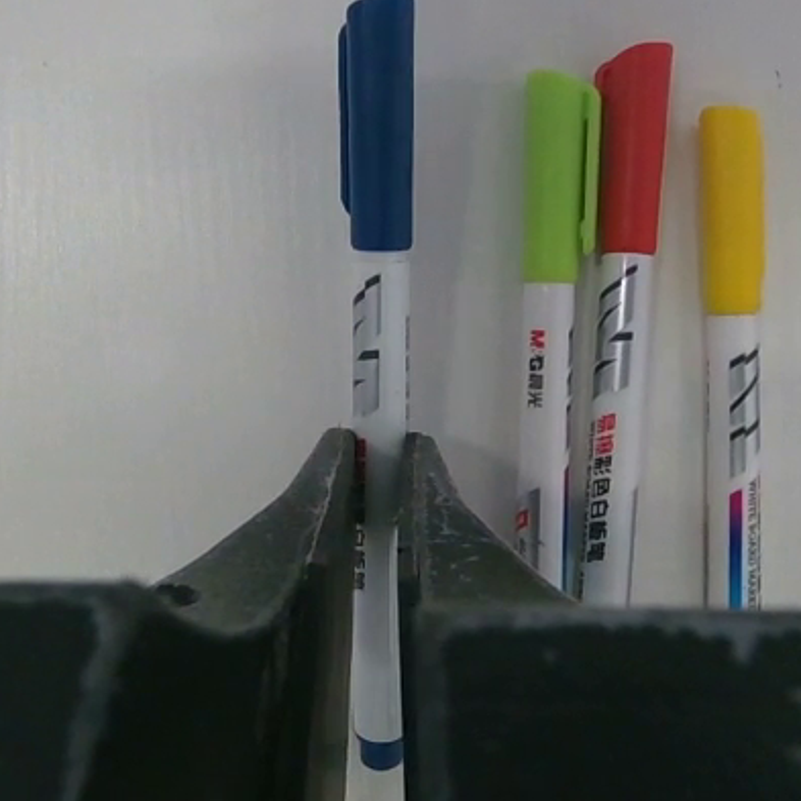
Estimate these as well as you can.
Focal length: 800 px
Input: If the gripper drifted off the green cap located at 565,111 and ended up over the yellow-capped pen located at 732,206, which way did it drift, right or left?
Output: right
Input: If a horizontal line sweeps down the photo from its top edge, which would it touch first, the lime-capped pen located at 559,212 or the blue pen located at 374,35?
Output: the blue pen
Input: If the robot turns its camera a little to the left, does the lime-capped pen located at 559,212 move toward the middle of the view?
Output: no
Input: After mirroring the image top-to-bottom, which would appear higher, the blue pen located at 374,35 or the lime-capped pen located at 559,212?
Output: the lime-capped pen
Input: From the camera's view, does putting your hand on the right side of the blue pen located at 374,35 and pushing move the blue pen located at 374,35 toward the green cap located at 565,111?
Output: no
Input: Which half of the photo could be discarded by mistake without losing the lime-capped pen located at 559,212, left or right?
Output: left
